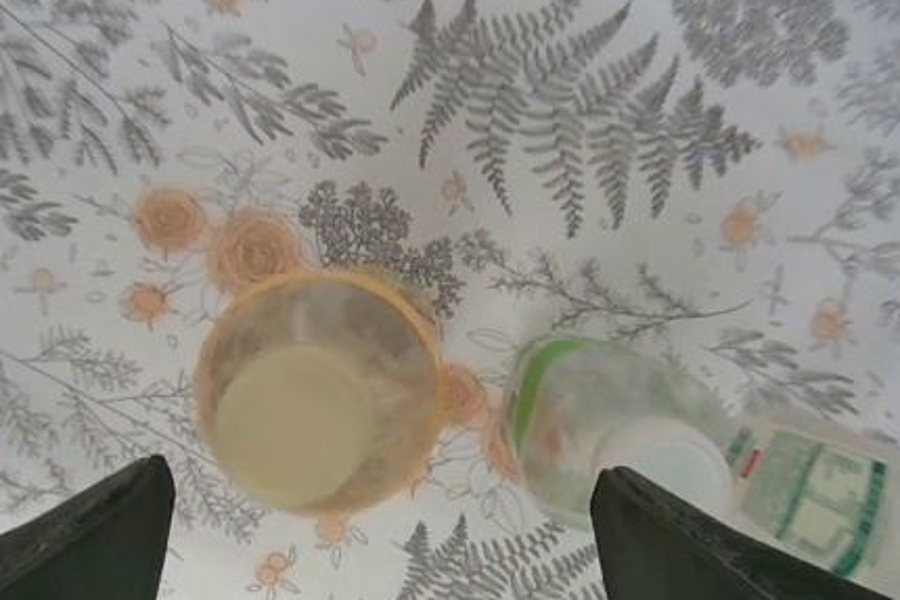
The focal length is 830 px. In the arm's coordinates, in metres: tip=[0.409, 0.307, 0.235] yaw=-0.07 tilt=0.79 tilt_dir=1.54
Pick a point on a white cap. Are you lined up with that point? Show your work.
White cap: at (668, 465)
Where the gripper would land, going straight down: (408, 375)
Gap right in the image ≈ 0.071 m
Gap up in the image ≈ -0.010 m
Image right, in the arm's axes = (cos(yaw), sin(yaw)) = (cos(-0.07), sin(-0.07)) = (0.998, -0.070)
Image up, in the arm's axes = (-sin(yaw), cos(yaw)) = (0.070, 0.998)
Move = gap right * image right + gap up * image up = 0.071 * (0.998, -0.070) + (-0.010) * (0.070, 0.998) = (0.070, -0.015) m
Goal = tip + move = (0.409, 0.307) + (0.070, -0.015) = (0.479, 0.292) m
Distance to move = sqrt(0.070^2 + (-0.015)^2) = 0.072 m
Lined up (within 0.02 m)? 0.072 >= 0.02, so no
